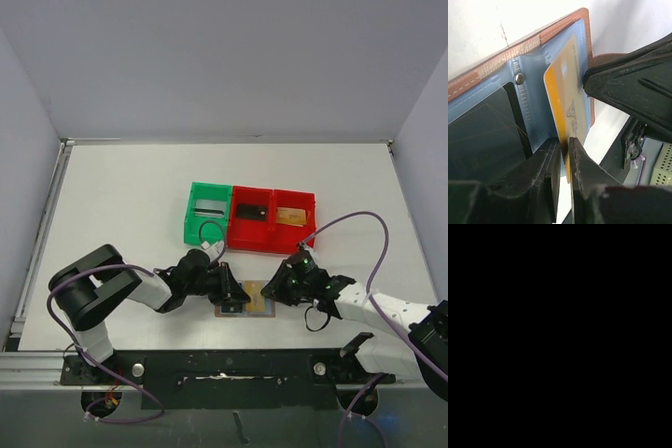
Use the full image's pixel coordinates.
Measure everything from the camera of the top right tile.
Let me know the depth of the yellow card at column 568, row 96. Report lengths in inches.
5.8 in
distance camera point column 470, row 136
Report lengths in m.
0.104 m
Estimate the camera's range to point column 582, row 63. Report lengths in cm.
16.7 cm
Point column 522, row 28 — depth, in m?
0.120 m
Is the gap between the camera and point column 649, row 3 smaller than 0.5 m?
yes
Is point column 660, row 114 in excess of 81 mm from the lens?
yes
